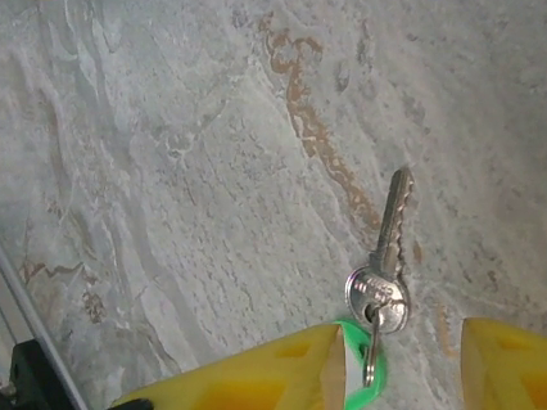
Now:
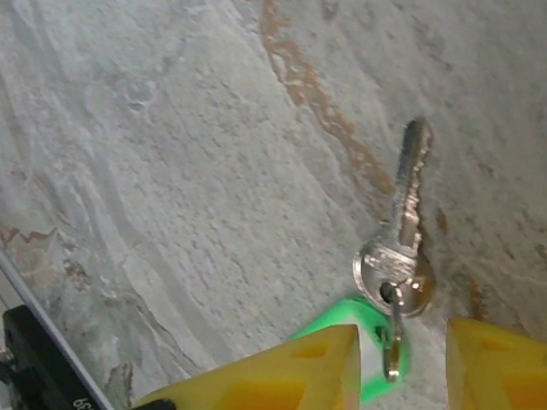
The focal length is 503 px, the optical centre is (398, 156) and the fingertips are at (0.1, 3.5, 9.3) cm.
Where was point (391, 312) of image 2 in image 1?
[372, 331]
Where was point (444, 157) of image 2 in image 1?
[421, 200]
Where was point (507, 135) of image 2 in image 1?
[468, 183]
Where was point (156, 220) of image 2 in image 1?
[177, 254]
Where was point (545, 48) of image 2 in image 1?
[494, 118]
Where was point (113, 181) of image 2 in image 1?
[144, 219]
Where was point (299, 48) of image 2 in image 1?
[316, 111]
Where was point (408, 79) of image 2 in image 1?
[397, 138]
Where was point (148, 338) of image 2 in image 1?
[154, 368]
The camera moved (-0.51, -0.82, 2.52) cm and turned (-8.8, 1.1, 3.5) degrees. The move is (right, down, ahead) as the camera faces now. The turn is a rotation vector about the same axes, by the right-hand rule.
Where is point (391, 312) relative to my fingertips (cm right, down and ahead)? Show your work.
Match in image 1: (372, 331)
Lens distortion: small
Corrected for the turn = (372, 331) rotated by (8.8, -1.1, -3.5) degrees = (372, 250)
Disparity in y = 250 - 312 = -62 px
Pixels from centre = 250 - 156 = 94 px
Depth = (focal length * move down - pixels from centre * move ahead) / disparity = (503 * (-0.82) - 94 * 2.52) / (-62) = (-412.46 - 236.88) / (-62) = -649.34 / (-62) = 10.5 cm
Right of the camera = (x - centre x) * depth / focal length = (391 - 398) * 10.5 / 503 = -0.1 cm
Down from the camera = (y - centre y) * depth / focal length = (312 - 156) * 10.5 / 503 = 3.3 cm
From the fingertips = (right, down, depth) - fingertips = (-0.1, 3.3, 10.5) - (0.1, 3.5, 9.3) = (-0.2, -0.2, 1.2) cm
If I closed now, would that point be between the fingertips? maybe
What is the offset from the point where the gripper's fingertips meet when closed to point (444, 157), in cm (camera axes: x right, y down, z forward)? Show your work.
Match in image 1: (421, 200)
Lens distortion: small
Corrected for the turn = (421, 200) rotated by (8.8, -1.1, -3.5) degrees = (412, 121)
Disparity in y = 121 - 157 = -36 px
Pixels from centre = 121 - 156 = -35 px
Depth = (focal length * move down - pixels from centre * move ahead) / disparity = (503 * (-0.82) - (-35) * 2.52) / (-36) = (-412.46 - (-88.2)) / (-36) = -324.26 / (-36) = 9.0 cm
Right of the camera = (x - centre x) * depth / focal length = (444 - 398) * 9.0 / 503 = 0.8 cm
Down from the camera = (y - centre y) * depth / focal length = (157 - 156) * 9.0 / 503 = 0.0 cm
From the fingertips = (right, down, depth) - fingertips = (0.8, 0.0, 9.0) - (0.1, 3.5, 9.3) = (0.7, -3.5, -0.3) cm
If I closed now, would that point be between the fingertips? no
